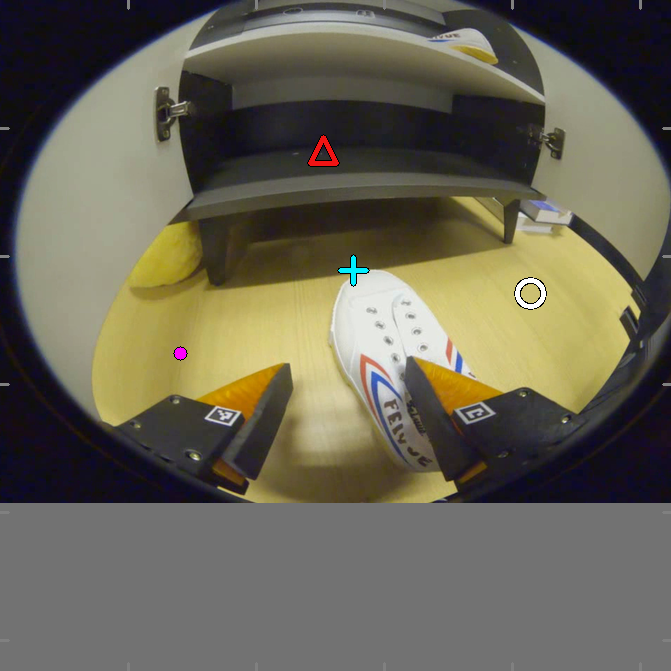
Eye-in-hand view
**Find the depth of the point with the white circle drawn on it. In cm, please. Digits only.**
22.4

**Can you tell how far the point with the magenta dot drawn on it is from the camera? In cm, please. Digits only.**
17.7

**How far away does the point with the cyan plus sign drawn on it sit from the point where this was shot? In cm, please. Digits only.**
28.2

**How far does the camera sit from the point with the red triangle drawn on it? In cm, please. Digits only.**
33.2

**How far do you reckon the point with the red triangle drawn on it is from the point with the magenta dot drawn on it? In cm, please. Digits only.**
38.1

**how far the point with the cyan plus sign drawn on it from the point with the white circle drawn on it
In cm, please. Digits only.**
26.4

